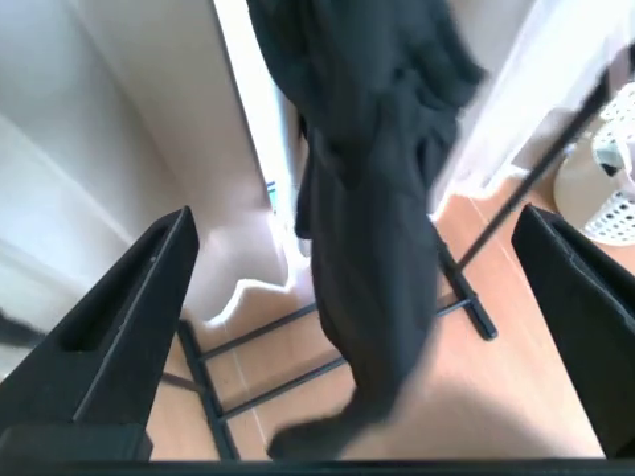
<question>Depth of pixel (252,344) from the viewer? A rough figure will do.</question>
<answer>1.21 m.</answer>
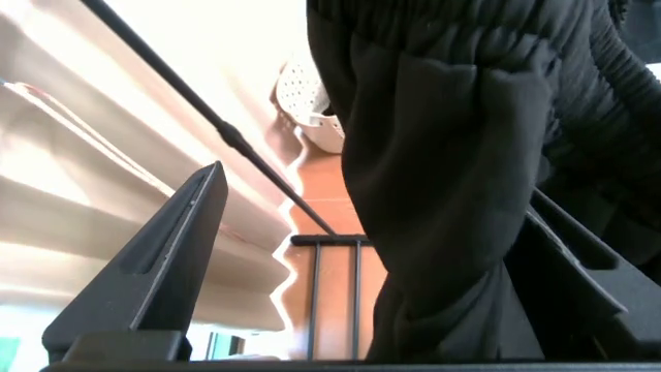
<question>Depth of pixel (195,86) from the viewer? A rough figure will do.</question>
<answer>0.88 m.</answer>
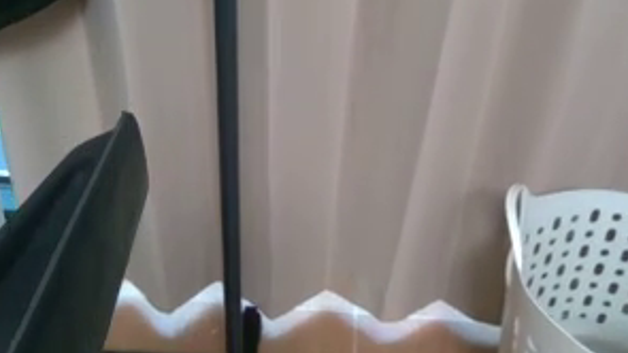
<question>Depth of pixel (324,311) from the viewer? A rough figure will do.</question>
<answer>1.25 m.</answer>
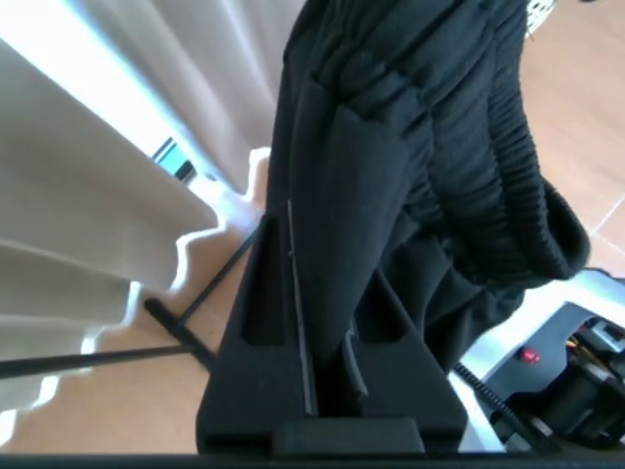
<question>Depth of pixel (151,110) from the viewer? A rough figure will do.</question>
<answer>0.72 m.</answer>
